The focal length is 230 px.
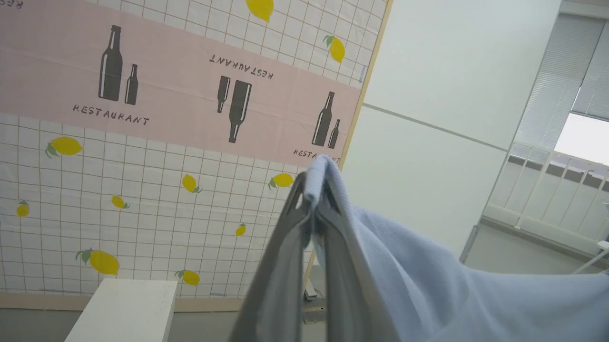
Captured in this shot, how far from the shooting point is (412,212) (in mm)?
1135

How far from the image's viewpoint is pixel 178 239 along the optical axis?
28.83 inches

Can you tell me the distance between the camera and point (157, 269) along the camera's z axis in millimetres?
741

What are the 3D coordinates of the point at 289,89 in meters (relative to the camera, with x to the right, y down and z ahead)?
(-0.044, -0.219, 0.701)

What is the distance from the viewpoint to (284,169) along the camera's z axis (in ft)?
2.498

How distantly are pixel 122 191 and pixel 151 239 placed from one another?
0.564 ft

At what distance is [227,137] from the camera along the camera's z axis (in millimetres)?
686

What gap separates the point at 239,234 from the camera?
782mm

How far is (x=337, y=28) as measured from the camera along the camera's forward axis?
69.8cm

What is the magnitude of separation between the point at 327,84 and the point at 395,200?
0.676 meters

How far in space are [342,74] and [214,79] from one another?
0.381m

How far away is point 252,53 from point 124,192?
530 mm

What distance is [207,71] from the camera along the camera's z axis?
2.053ft

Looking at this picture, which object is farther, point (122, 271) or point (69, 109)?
point (122, 271)

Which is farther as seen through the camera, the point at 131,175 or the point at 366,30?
the point at 366,30

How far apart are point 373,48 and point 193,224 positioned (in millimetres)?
794

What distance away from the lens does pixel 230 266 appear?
80.8 centimetres

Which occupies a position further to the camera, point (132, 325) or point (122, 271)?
point (122, 271)

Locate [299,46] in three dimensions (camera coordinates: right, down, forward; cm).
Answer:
(-1.2, -33.7, 67.9)

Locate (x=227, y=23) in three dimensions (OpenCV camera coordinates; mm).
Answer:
(-201, -368, 610)

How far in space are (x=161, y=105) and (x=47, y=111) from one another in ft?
0.873
